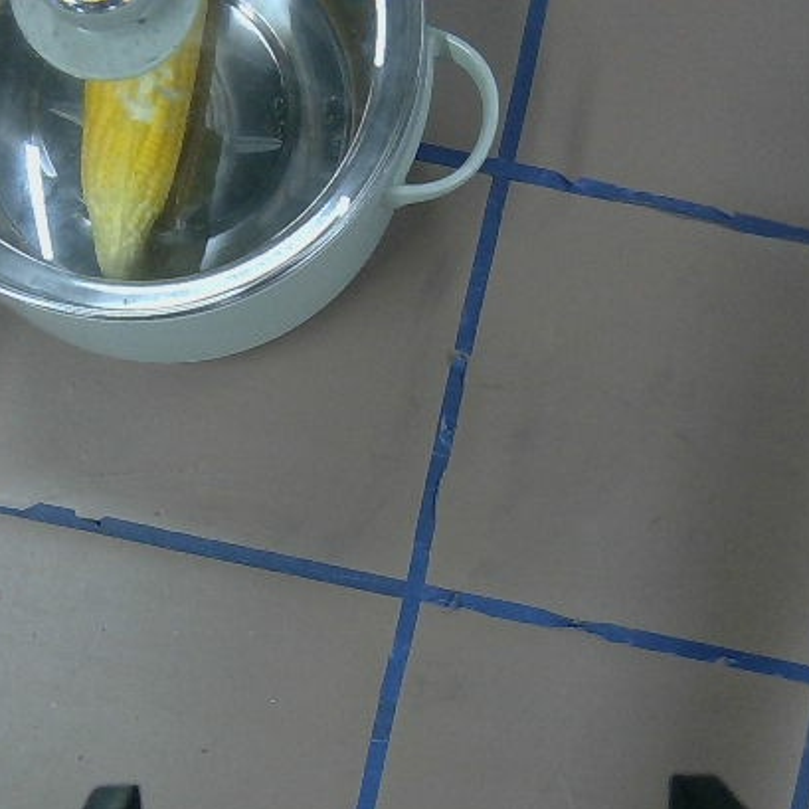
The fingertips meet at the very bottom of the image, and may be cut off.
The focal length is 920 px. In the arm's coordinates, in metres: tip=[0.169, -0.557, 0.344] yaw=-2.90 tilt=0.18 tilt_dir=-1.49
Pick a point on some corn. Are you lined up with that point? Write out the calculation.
Corn: at (137, 115)
Where the gripper would land: (340, 617)
Gap right in the image ~ -0.087 m
Gap up in the image ~ 0.232 m
Image right, in the arm's axes = (cos(yaw), sin(yaw)) = (cos(-2.90), sin(-2.90)) = (-0.971, -0.239)
Image up, in the arm's axes = (-sin(yaw), cos(yaw)) = (0.239, -0.971)
Move = gap right * image right + gap up * image up = -0.087 * (-0.971, -0.239) + 0.232 * (0.239, -0.971) = (0.140, -0.204) m
New position = tip + move = (0.169, -0.557) + (0.140, -0.204) = (0.309, -0.761) m
Length of the move = sqrt(0.140**2 + (-0.204)**2) = 0.247 m
Lined up (within 0.02 m)? 0.247 >= 0.02, so no
